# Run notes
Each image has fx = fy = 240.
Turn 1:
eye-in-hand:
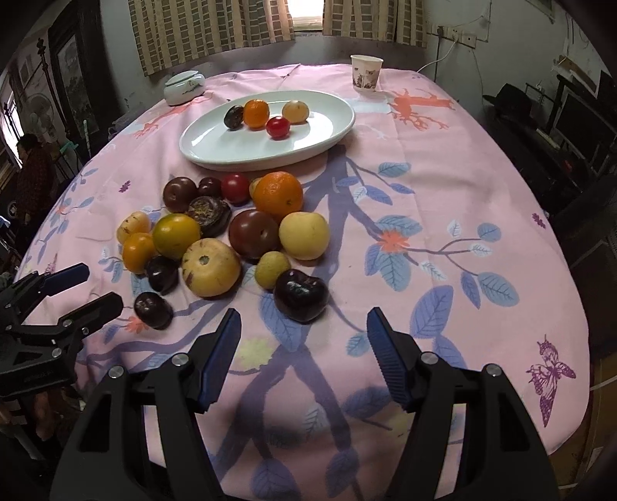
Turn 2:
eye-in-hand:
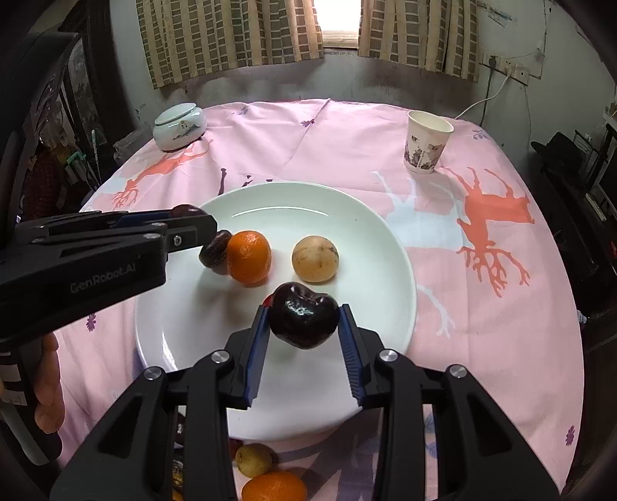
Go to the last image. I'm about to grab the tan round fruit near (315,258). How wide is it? roughly 4.1 centimeters
